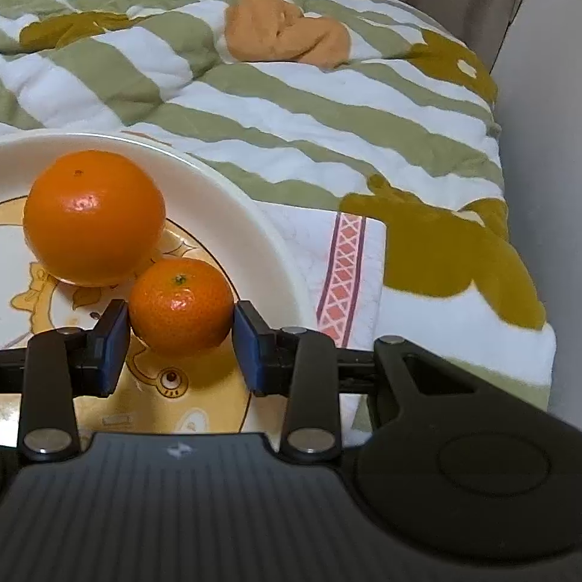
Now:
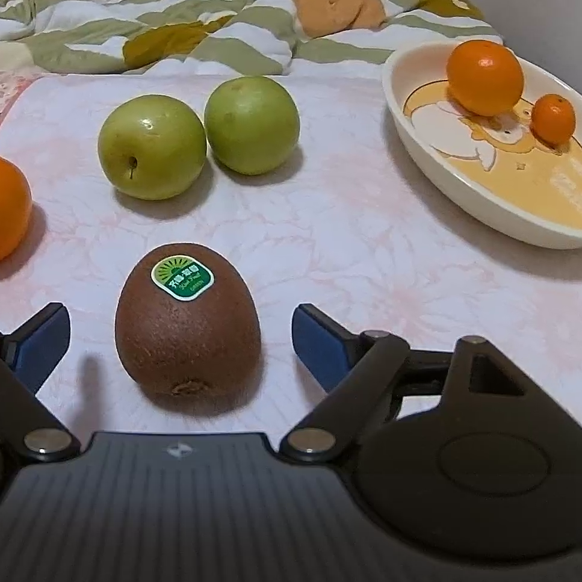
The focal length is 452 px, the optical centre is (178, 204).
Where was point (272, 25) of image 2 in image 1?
[177, 38]
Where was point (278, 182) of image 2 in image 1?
out of view
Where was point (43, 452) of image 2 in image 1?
on the gripper
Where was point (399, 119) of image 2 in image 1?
out of view
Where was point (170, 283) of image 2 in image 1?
out of view
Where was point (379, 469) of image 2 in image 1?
on the gripper
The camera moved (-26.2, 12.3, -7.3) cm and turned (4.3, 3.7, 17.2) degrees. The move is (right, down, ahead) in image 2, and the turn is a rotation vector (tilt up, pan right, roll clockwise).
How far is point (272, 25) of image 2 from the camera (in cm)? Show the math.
Match in image 1: (177, 38)
Lens distortion: too large to triangulate
Depth by eye ≈ 70.5 cm
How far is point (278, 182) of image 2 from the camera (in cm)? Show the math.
Match in image 1: out of view, so can't triangulate
Depth by eye ≈ 24.2 cm
